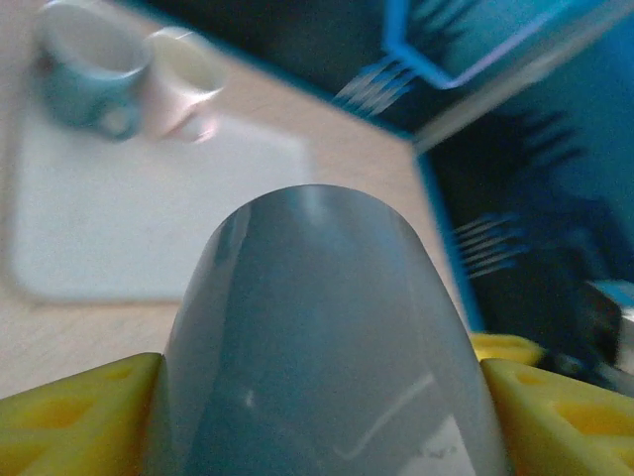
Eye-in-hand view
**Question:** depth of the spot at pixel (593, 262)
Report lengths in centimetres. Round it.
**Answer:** It's 68 centimetres away.

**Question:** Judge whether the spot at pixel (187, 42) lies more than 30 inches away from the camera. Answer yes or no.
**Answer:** no

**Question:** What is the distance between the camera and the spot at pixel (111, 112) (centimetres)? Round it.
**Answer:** I'd estimate 36 centimetres.

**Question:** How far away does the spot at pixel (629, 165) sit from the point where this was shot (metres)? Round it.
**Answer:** About 0.66 metres.

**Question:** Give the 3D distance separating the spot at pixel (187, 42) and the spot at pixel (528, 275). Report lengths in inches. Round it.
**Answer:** 28 inches or so.

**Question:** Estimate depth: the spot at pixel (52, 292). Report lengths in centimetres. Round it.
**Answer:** 33 centimetres from the camera.

